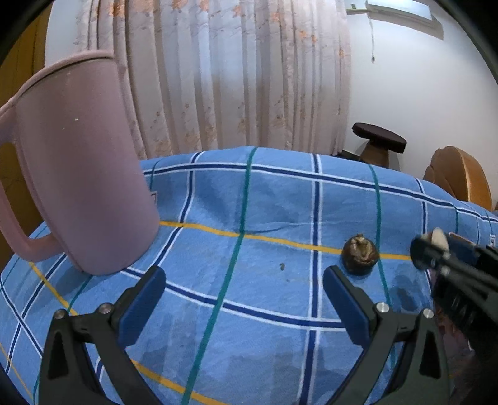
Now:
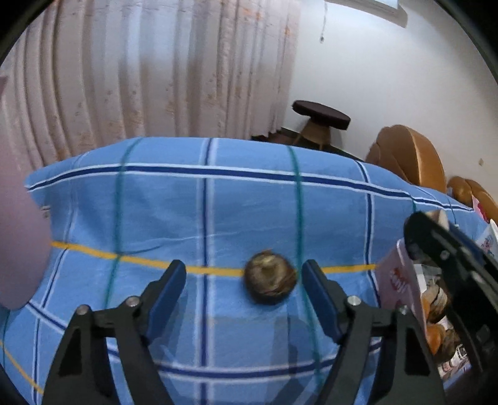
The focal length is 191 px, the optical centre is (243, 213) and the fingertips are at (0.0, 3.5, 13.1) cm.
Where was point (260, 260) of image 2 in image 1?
[356, 239]
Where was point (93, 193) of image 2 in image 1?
[218, 183]
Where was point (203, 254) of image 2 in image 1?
[314, 236]
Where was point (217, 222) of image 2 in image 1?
[324, 214]
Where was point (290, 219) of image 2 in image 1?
[372, 216]
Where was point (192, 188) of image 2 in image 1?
[309, 187]
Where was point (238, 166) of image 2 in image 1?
[338, 175]
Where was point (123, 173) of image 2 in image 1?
[250, 171]
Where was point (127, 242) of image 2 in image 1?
[252, 224]
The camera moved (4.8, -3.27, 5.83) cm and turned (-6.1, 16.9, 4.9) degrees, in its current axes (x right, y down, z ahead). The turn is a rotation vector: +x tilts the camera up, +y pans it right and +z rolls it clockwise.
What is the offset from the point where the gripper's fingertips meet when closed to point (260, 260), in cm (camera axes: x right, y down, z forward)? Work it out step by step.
Match in image 1: (356, 239)
Lens distortion: noticeable, but triangulation still works here
Without the rotation = (356, 239) rotated by (6.1, -16.9, -4.9) degrees = (290, 210)
Parallax in y = 210 - 260 = -50 px
Pixels from centre = 210 - 213 = -3 px
Depth = (focal length * move down - pixels from centre * move ahead) / parallax = (191 * (-3.27) - (-3) * 5.83) / (-50) = (-624.57 - (-17.49)) / (-50) = -607.08 / (-50) = 12.1 cm
Right of the camera = (x - centre x) * depth / focal length = (260 - 243) * 12.1 / 191 = 1.1 cm
Down from the camera = (y - centre y) * depth / focal length = (260 - 213) * 12.1 / 191 = 3.0 cm
Offset = (right, down, depth) - fingertips = (1.1, 3.0, 12.1) - (0.0, 3.5, 13.1) = (1.1, -0.5, -1.0) cm
Between the fingers? yes
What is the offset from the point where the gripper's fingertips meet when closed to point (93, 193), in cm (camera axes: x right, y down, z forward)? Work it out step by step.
Match in image 1: (218, 183)
Lens distortion: too large to triangulate
Estimated depth ~ 14.0 cm
Right of the camera ~ -14.4 cm
Down from the camera ~ -1.9 cm
Offset = (right, down, depth) - fingertips = (-14.4, -1.9, 14.0) - (0.0, 3.5, 13.1) = (-14.4, -5.4, 0.9) cm
Between the fingers? no
